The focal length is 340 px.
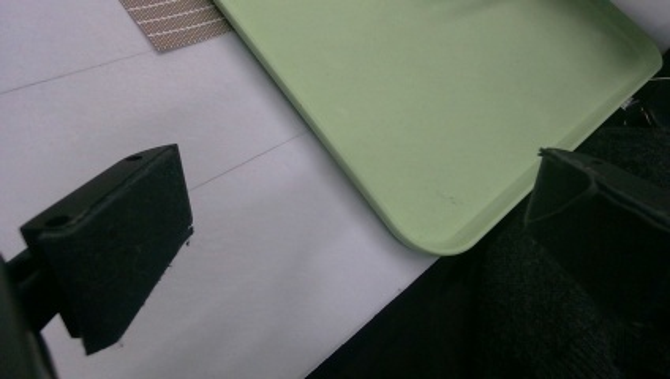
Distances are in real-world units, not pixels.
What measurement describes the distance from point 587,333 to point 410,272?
11.4cm

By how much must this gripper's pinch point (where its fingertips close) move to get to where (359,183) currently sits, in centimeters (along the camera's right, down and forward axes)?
(0.9, 0.1, 8.8)

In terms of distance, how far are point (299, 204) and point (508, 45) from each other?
0.800ft

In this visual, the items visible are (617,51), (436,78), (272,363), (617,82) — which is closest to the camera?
(272,363)

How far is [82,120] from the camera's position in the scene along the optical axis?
0.574ft

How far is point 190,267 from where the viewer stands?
16.0cm

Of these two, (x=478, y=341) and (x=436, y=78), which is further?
(x=436, y=78)

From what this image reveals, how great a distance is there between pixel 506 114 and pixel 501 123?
1.2cm

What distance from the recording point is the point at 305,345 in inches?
6.29

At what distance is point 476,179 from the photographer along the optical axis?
226mm

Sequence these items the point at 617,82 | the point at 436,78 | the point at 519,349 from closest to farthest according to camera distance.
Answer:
the point at 519,349 → the point at 436,78 → the point at 617,82

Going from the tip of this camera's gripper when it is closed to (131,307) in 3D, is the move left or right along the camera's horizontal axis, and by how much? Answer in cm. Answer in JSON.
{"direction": "left", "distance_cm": 4.7}

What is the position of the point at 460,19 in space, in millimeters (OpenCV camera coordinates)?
(108, -147, 295)

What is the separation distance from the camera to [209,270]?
0.531ft

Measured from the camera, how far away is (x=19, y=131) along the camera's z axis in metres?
0.165

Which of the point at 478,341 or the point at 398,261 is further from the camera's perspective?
the point at 478,341

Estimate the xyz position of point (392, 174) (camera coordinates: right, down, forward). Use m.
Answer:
(0.035, -0.009, 0.210)

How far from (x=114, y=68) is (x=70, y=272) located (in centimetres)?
17.9

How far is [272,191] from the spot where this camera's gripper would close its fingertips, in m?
0.089

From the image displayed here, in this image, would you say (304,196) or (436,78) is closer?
(304,196)

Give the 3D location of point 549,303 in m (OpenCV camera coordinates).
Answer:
(0.138, 0.073, 0.219)

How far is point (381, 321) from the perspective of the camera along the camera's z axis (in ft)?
0.650

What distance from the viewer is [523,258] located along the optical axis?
24.5 cm

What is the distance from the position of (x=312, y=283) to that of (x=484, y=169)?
0.141 meters

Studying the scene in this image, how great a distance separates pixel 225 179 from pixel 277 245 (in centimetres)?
4.6

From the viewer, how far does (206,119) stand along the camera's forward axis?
19.5cm

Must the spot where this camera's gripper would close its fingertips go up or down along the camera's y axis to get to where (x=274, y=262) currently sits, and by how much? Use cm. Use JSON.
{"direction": "down", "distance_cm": 4.1}
